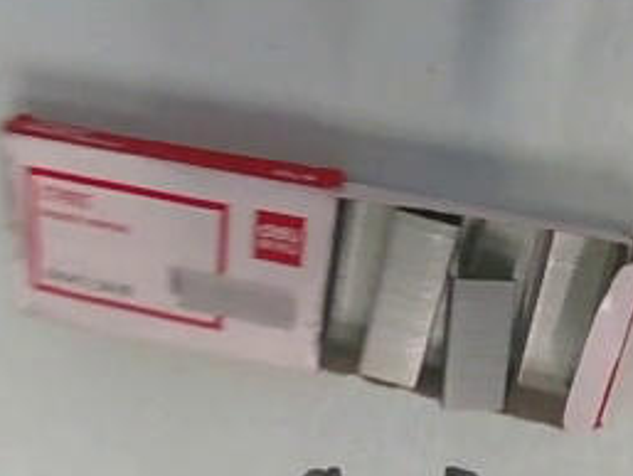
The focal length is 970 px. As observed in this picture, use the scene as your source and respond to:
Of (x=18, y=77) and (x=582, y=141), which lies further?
(x=18, y=77)

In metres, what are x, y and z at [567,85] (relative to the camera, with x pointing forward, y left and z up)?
(0.175, -0.045, 0.027)

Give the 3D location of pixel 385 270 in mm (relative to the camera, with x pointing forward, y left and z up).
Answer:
(187, -14, -6)

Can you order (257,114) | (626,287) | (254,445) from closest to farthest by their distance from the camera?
(626,287)
(257,114)
(254,445)

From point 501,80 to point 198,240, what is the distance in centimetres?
6.5

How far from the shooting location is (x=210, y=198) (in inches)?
7.47

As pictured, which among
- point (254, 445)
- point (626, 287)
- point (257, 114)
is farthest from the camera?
point (254, 445)

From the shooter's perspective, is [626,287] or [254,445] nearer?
[626,287]

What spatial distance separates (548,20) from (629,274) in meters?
0.047

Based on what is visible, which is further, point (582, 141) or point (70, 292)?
point (70, 292)

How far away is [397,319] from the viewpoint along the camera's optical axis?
19.0 centimetres

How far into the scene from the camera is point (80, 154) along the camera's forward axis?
7.66 inches

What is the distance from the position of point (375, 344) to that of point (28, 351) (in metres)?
0.085

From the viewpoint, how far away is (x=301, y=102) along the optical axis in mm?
190

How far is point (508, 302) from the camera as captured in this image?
7.23 inches

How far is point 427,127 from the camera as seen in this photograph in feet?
0.605

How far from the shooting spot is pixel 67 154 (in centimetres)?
19.5

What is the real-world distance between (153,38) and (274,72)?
2.4 centimetres

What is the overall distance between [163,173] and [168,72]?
2.0 cm

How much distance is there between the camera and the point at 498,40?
6.93 inches

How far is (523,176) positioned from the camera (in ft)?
0.598

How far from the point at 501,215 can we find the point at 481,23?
0.034m

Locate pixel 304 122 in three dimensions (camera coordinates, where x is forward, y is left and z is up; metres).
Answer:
(0.191, 0.002, 0.022)
